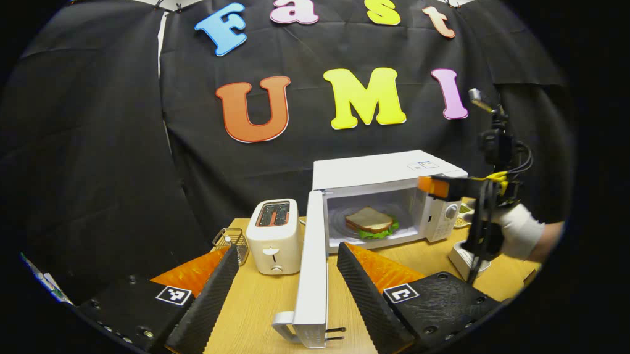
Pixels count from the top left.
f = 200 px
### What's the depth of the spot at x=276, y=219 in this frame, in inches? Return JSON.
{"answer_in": 18.2}

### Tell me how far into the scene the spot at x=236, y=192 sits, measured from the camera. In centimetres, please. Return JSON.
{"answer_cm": 78.0}

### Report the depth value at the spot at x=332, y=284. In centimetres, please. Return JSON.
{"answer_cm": 41.8}

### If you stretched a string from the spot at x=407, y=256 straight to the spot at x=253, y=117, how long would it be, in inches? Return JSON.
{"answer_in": 30.1}

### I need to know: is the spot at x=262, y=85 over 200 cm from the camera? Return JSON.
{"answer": false}

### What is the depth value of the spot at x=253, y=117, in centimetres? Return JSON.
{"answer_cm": 71.8}

